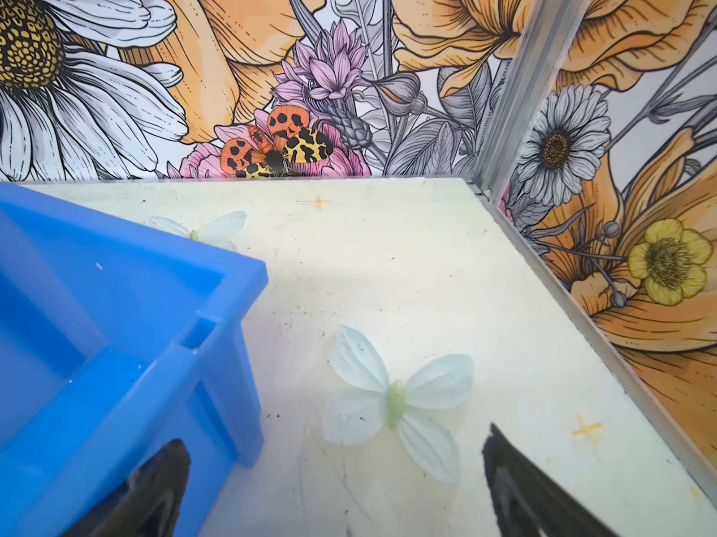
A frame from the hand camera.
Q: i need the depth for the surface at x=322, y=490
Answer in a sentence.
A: From where the picture was taken, the surface at x=322, y=490 is about 6.3 in away.
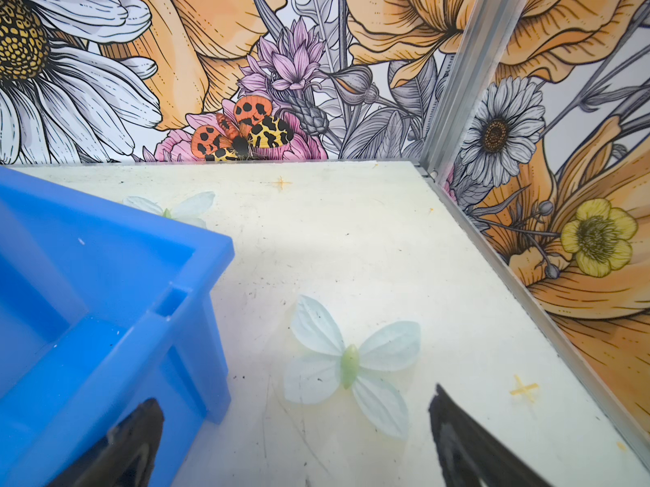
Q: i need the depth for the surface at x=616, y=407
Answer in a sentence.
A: From where the picture was taken, the surface at x=616, y=407 is about 8.3 in away.
